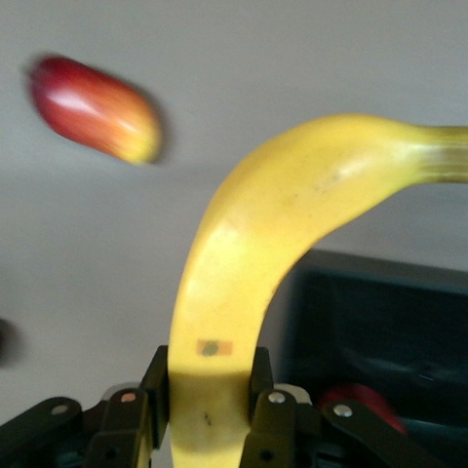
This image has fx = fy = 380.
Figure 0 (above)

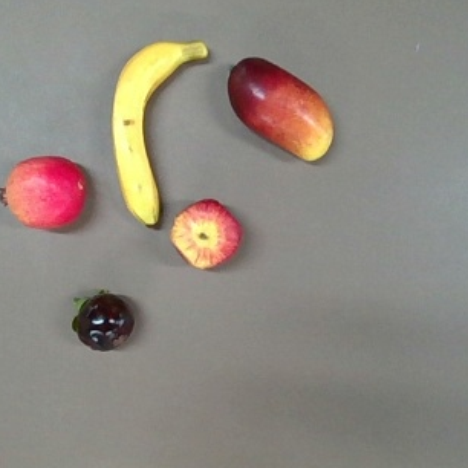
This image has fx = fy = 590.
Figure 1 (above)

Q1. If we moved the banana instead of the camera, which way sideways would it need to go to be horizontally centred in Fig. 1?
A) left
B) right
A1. B

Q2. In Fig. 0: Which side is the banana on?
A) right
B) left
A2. A

